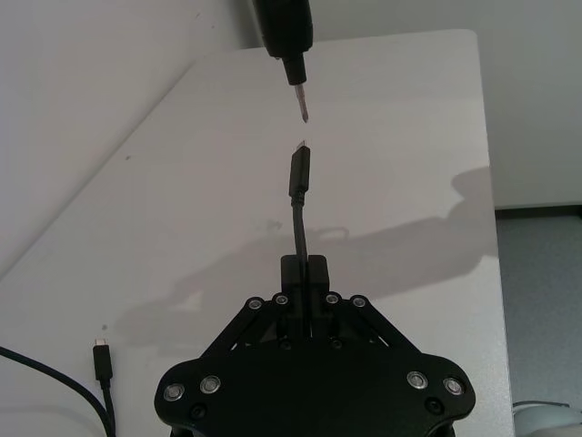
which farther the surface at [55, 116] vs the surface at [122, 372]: The surface at [55, 116]
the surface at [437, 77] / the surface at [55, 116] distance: 19.4 inches
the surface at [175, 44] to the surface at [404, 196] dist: 20.5 inches
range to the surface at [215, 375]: 4.1 inches
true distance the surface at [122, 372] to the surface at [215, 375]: 7.4 inches
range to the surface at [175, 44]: 25.0 inches
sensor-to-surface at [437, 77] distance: 19.2 inches
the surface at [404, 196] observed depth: 13.0 inches
